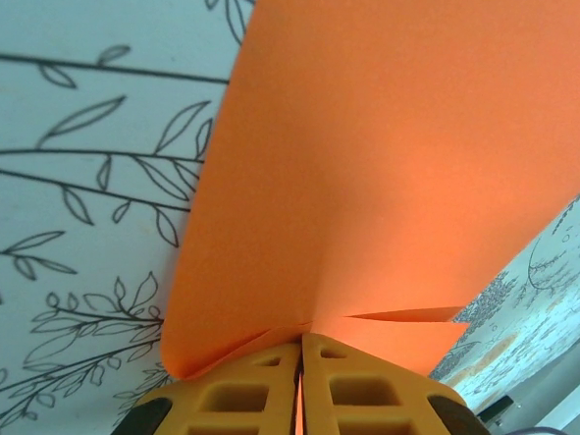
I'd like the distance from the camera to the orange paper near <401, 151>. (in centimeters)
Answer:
around 6.8 cm
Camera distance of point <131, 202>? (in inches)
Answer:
around 1.8 in
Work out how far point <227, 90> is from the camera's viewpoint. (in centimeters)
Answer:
around 4.5 cm
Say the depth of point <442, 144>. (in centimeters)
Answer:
around 7.2 cm
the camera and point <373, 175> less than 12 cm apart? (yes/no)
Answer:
yes
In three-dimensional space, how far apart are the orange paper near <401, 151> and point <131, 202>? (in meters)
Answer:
around 0.045 m
